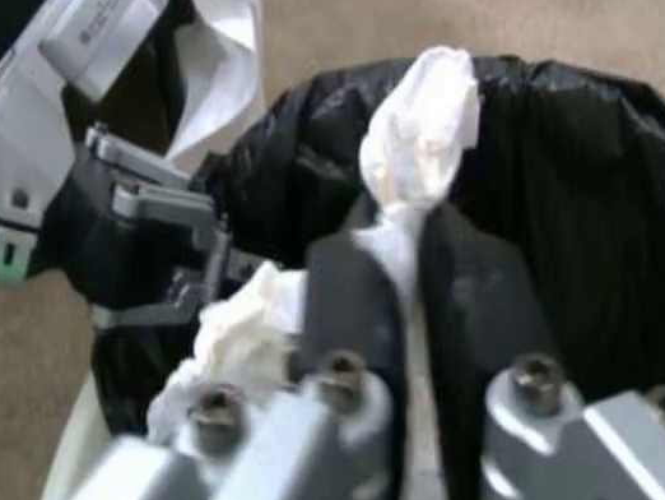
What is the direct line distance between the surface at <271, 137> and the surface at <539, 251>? 113 millimeters
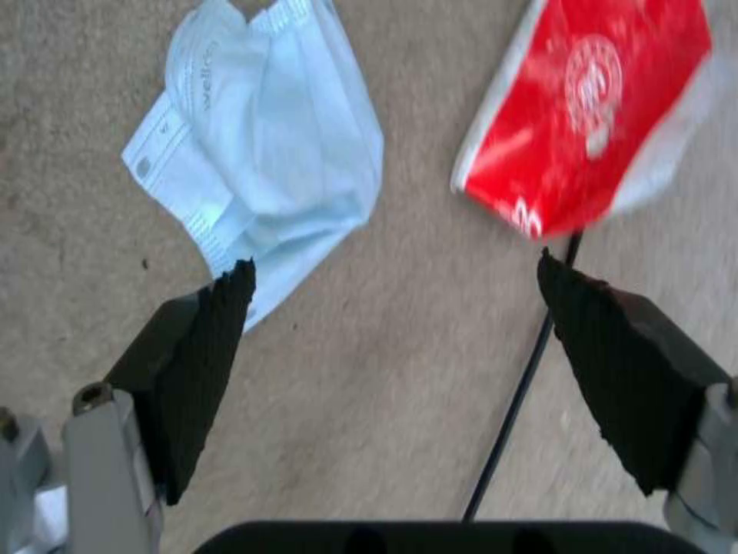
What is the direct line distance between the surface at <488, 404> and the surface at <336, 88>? 188 millimeters
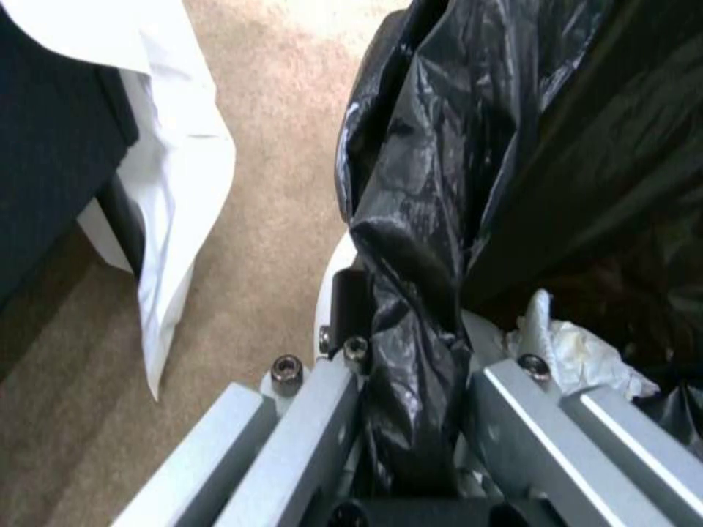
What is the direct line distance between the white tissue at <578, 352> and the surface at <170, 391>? 407 millimeters
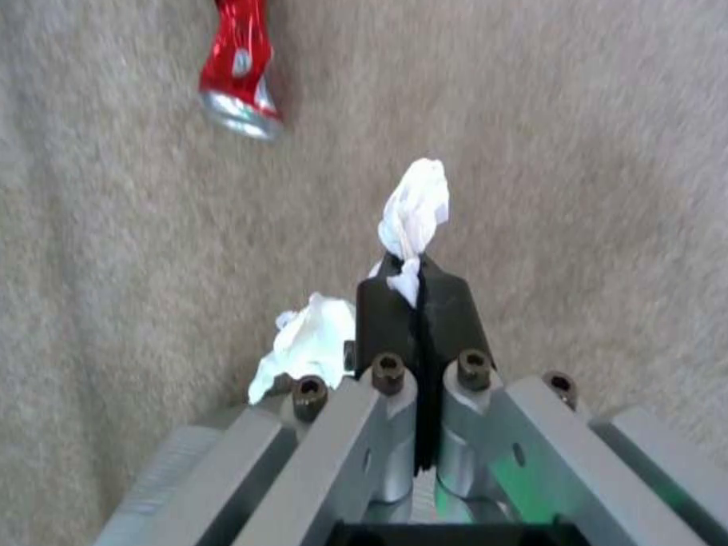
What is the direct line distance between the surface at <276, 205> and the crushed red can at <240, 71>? 86 millimeters
